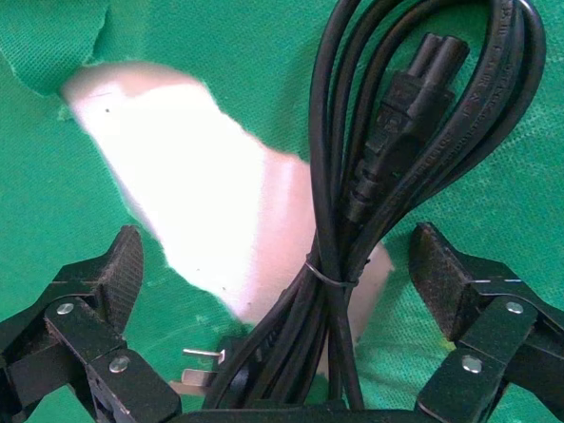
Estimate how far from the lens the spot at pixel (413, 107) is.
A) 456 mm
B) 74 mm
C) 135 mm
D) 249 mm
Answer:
C) 135 mm
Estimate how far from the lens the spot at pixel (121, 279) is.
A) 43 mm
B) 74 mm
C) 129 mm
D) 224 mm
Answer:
C) 129 mm
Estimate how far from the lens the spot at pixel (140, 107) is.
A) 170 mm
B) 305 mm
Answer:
A) 170 mm
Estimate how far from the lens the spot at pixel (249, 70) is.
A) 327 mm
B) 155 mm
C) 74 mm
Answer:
B) 155 mm
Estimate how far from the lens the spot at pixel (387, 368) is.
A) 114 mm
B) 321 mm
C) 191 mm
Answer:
C) 191 mm
